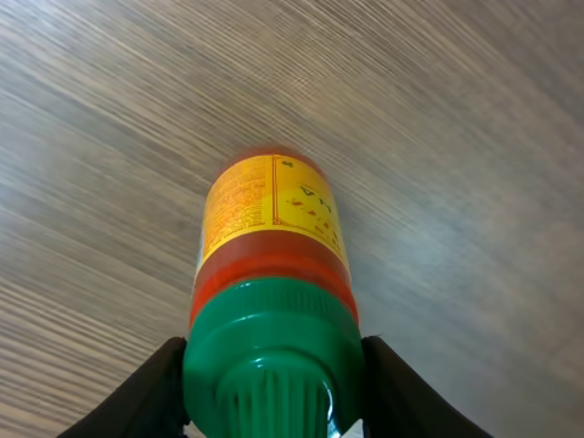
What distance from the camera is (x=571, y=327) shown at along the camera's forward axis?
1.061 feet

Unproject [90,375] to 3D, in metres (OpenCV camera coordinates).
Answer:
(-0.142, 0.110, 0.271)

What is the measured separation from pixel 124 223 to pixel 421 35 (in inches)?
8.25

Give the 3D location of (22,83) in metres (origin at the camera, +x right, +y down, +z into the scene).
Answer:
(-0.146, -0.074, 0.206)

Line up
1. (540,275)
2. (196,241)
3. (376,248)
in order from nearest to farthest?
(196,241) → (376,248) → (540,275)

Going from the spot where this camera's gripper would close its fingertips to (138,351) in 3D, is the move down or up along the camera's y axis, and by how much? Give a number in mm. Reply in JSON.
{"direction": "down", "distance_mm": 58}

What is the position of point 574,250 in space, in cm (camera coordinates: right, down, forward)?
(20.9, 2.3, 29.8)

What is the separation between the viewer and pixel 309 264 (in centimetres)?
9.4

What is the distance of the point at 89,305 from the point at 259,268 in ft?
0.694

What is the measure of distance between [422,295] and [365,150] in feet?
0.386

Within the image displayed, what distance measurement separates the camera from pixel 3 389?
264 mm

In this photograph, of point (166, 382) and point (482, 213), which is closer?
point (166, 382)

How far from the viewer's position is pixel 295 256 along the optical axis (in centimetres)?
9.5

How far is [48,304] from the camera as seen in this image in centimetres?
24.9

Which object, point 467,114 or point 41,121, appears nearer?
point 41,121

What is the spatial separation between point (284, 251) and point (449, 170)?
0.660ft

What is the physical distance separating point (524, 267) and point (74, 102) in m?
0.320

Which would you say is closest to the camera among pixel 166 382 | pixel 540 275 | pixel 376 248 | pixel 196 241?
pixel 166 382

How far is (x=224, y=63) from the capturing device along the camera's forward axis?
0.220 m

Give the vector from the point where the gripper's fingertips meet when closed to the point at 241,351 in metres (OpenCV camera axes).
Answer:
(-0.005, -0.008, -0.018)

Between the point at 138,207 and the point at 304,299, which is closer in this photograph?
the point at 304,299

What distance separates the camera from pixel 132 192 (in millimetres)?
235

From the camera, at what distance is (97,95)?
215 millimetres

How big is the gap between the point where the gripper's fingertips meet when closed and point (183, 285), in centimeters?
17.8

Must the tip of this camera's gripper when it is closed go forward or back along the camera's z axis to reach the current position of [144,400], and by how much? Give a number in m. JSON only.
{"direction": "back", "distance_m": 0.030}

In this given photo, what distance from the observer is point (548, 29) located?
242 mm

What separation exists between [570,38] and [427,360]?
23.9cm
